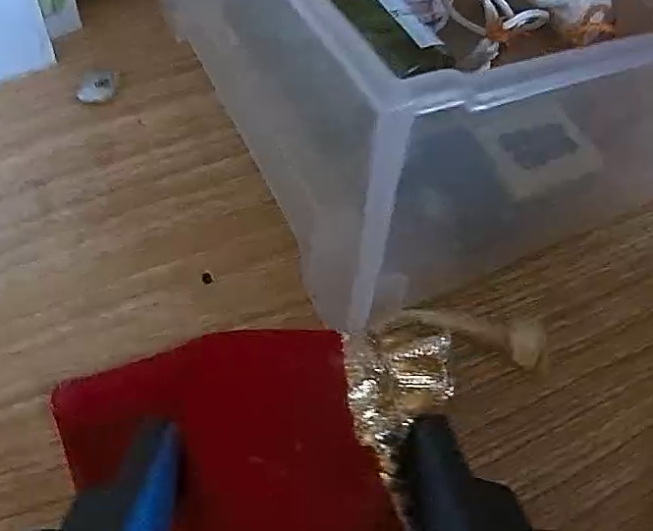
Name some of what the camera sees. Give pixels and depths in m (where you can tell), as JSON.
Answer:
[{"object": "red felt pouch", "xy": [268, 509], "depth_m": 0.110}, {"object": "clear plastic bin", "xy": [641, 117]}]

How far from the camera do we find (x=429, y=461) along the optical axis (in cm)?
10.2

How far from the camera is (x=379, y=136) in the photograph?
8.2 cm

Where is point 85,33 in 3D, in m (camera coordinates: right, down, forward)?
(-0.094, -0.092, 0.212)

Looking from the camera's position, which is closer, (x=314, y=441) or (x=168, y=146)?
(x=314, y=441)

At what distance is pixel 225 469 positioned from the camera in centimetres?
11.4

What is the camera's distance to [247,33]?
126 millimetres

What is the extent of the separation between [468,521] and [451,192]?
2.16 inches

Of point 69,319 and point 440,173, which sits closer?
point 440,173

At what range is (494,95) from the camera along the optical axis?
84 mm

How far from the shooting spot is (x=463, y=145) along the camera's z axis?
0.091m

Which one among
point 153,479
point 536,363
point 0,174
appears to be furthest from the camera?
point 0,174

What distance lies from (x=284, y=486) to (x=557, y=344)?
0.079m

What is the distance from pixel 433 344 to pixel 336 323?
0.022 metres

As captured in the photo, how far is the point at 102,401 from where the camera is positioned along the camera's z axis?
125 millimetres

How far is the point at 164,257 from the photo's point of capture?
0.155m

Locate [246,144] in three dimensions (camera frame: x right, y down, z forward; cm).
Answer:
(-2.3, -3.6, 17.6)

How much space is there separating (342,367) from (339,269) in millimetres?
20
